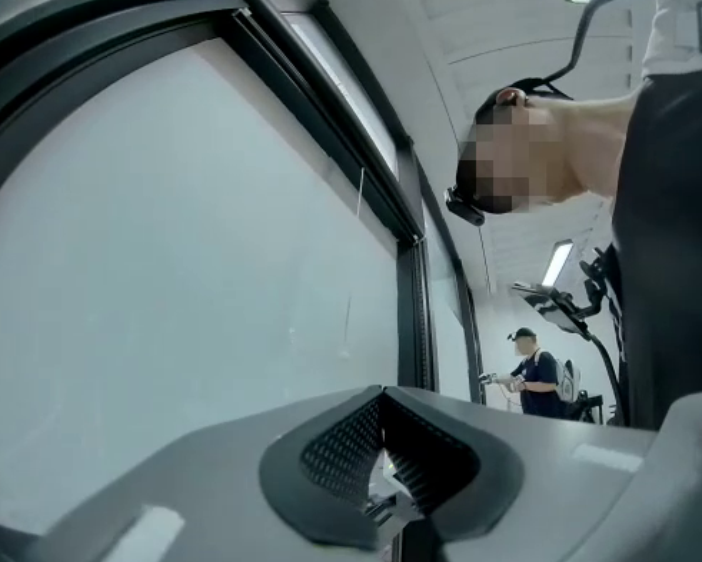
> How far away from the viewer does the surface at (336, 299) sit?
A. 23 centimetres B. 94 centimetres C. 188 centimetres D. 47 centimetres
D. 47 centimetres
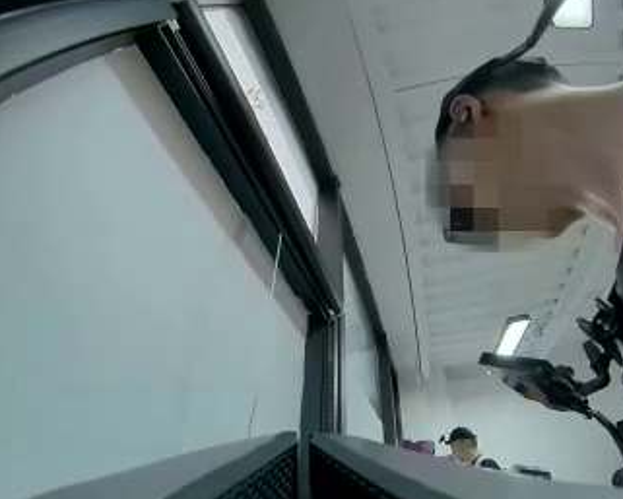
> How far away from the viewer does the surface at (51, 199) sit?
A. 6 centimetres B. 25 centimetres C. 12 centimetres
B. 25 centimetres
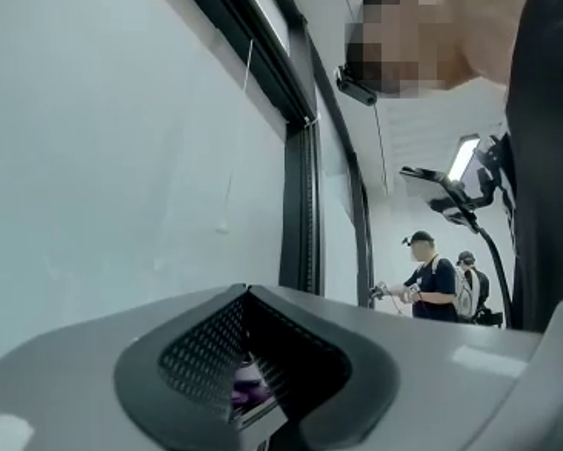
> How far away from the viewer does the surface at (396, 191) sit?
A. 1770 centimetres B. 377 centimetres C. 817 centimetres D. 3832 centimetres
B. 377 centimetres
